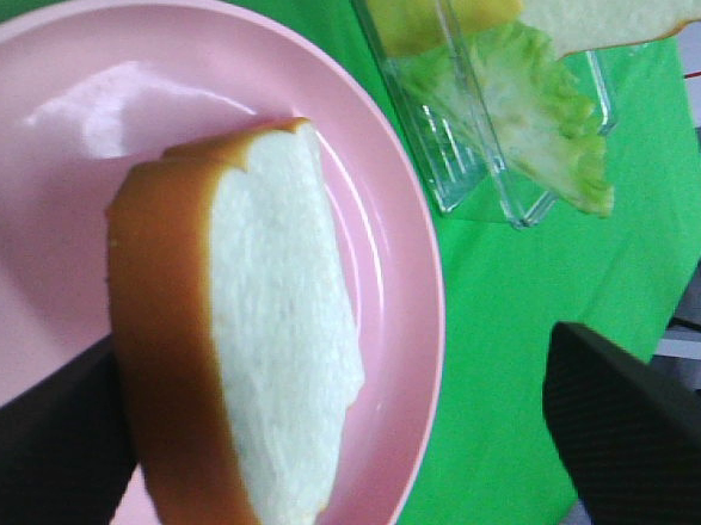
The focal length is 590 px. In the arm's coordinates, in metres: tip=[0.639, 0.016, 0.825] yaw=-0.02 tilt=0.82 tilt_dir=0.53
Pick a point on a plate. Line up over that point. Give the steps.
Plate: at (87, 84)
Where the gripper would land: (142, 313)
Offset right in the picture ≈ -0.020 m
Offset up in the picture ≈ 0.069 m
Picture right, in the arm's axes = (cos(yaw), sin(yaw)) = (cos(-0.02), sin(-0.02)) = (1.000, -0.020)
Picture up, in the arm's axes = (-sin(yaw), cos(yaw)) = (0.020, 1.000)
Move = offset right · picture right + offset up · picture up = -0.020 · (1.000, -0.020) + 0.069 · (0.020, 1.000) = (-0.019, 0.069) m
Target = tip + move = (0.639, 0.016) + (-0.019, 0.069) = (0.620, 0.085) m
Length of the move = √((-0.019)² + 0.069²) = 0.072 m
Lined up to begin with (within 0.02 m)? 0.072 ≥ 0.02, so no
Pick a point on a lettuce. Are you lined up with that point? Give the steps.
Lettuce: at (543, 119)
Where the gripper would land: (142, 313)
Offset right in the picture ≈ 0.129 m
Offset up in the picture ≈ 0.071 m
Picture right, in the arm's axes = (cos(yaw), sin(yaw)) = (cos(-0.02), sin(-0.02)) = (1.000, -0.020)
Picture up, in the arm's axes = (-sin(yaw), cos(yaw)) = (0.020, 1.000)
Move = offset right · picture right + offset up · picture up = 0.129 · (1.000, -0.020) + 0.071 · (0.020, 1.000) = (0.130, 0.068) m
Target = tip + move = (0.639, 0.016) + (0.130, 0.068) = (0.769, 0.084) m
Length of the move = √(0.130² + 0.068²) = 0.147 m
Lined up (within 0.02 m)? 0.147 ≥ 0.02, so no
